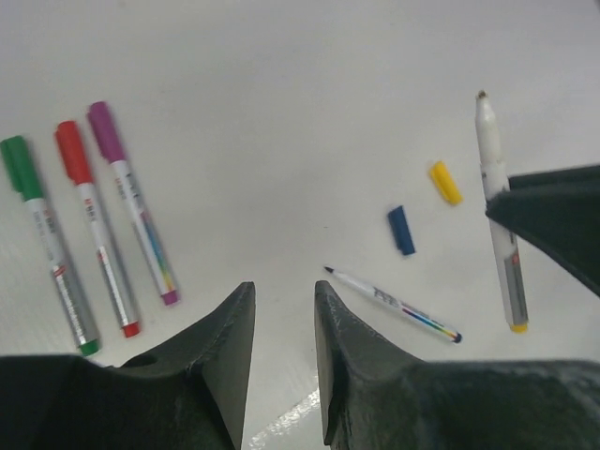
With the red cap near column 67, row 136 and the yellow cap near column 438, row 172 compared, the object at the greater distance from the fingertips is the yellow cap.
direction to move the yellow cap near column 438, row 172 to reach the purple cap near column 98, row 114, left or right: left
Direction to move the gripper sideways, toward the green cap near column 20, row 166: left.
depth from camera, the yellow cap near column 438, row 172 vs the green cap near column 20, row 166: farther
